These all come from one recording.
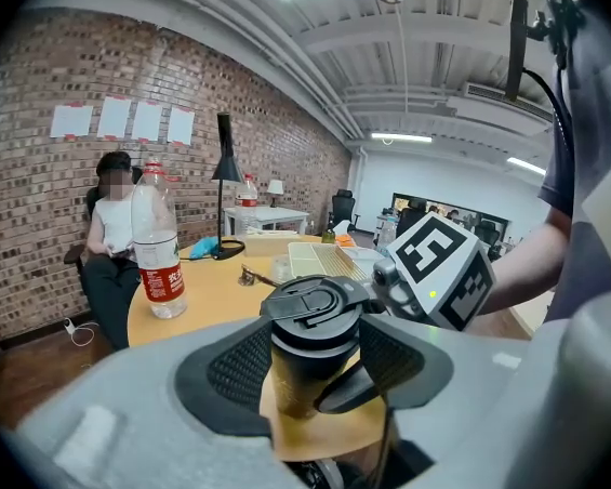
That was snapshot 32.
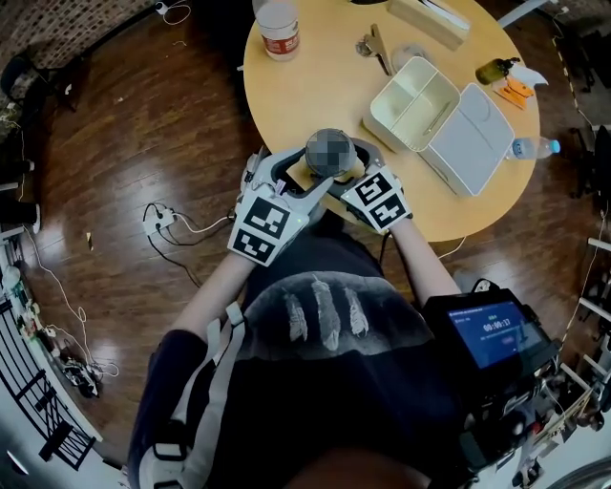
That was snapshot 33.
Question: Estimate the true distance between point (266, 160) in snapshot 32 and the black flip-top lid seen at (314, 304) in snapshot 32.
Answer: 2.16 meters

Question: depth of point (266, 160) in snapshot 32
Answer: 1.91 meters

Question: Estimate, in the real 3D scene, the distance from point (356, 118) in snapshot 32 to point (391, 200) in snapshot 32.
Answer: 2.24 meters

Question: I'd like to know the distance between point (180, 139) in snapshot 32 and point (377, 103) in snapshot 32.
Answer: 2.83 meters

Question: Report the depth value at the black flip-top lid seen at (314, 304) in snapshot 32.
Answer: 0.12 meters

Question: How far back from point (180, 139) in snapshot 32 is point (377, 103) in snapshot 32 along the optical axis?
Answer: 0.97 meters

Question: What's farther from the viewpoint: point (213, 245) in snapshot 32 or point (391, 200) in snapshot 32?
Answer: Point (391, 200) in snapshot 32

